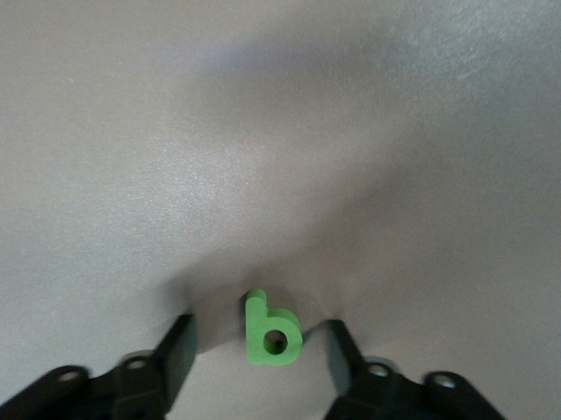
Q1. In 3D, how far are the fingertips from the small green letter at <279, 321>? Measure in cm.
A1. 2.9 cm

